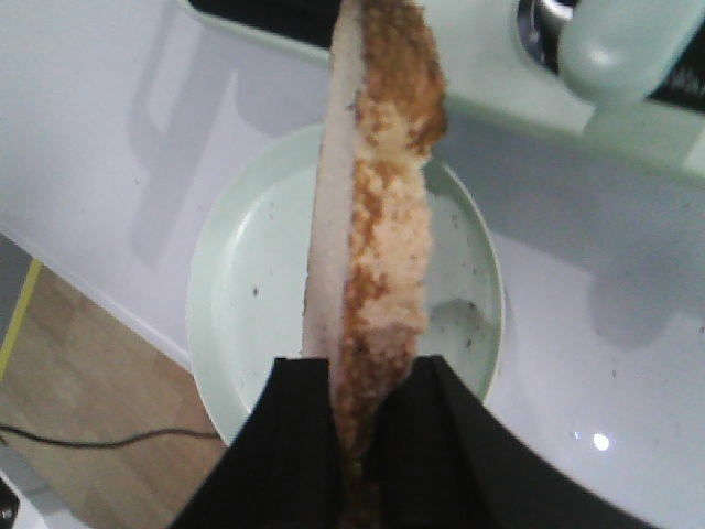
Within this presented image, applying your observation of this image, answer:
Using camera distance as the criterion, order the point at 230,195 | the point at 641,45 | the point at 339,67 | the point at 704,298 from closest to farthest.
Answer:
the point at 339,67 → the point at 641,45 → the point at 704,298 → the point at 230,195

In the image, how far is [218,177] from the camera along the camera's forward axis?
34.5 centimetres

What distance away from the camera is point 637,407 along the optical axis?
0.222 m

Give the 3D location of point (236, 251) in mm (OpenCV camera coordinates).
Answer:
(-68, 0, 326)

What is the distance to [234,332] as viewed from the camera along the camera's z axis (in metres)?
0.321

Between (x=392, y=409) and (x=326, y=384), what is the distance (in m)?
0.013

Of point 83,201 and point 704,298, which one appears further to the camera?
point 83,201

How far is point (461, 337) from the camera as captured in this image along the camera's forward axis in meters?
0.251

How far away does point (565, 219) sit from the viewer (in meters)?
0.240

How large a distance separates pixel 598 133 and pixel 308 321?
0.390 feet

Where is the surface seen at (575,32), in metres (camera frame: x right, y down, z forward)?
(0.062, -0.060, 0.151)

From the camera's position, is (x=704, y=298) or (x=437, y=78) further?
(x=704, y=298)

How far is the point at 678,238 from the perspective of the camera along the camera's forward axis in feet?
0.723

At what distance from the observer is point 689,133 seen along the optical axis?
0.559ft

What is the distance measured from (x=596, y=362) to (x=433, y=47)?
0.189 meters

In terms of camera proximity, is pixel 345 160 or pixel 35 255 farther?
pixel 35 255

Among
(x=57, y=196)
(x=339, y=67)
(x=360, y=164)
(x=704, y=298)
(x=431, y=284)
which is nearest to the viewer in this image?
(x=360, y=164)

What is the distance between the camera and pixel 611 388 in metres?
0.226

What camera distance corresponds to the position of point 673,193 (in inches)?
8.75

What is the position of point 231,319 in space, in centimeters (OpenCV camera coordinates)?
(-7.0, 4.0, 32.3)

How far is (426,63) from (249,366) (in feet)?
0.854

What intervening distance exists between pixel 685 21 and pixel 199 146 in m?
0.283

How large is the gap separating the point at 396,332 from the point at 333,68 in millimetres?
65
